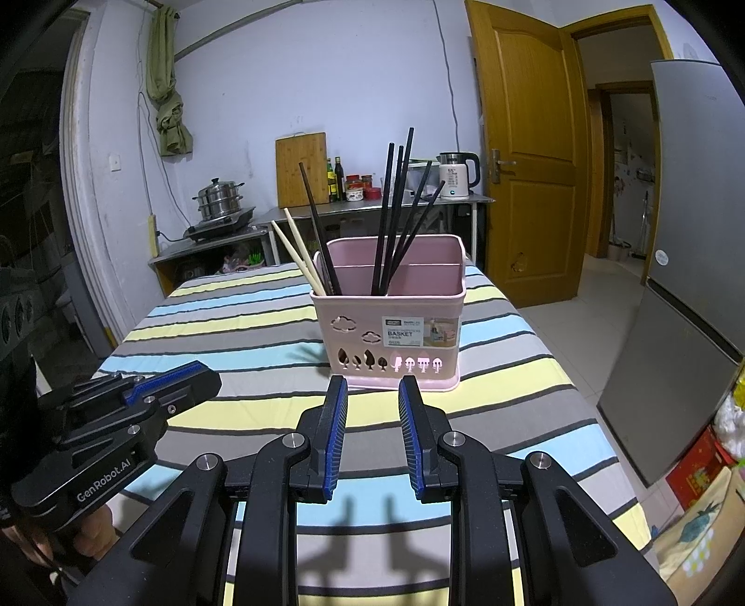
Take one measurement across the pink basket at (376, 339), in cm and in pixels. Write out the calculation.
Actual size ~ 13.6 cm
Opposite edges: (316, 313), (461, 313)
Apparent size = 461 - 316 = 145 px
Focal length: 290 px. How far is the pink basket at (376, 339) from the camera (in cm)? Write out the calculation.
Distance = focal length * actual size / apparent size = 290 * 13.6 / 145 = 27.2 cm
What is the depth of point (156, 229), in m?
1.20
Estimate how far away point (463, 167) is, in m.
1.18
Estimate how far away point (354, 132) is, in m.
1.46
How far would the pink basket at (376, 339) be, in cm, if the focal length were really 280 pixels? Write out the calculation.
Distance = focal length * actual size / apparent size = 280 * 13.6 / 145 = 26.3 cm
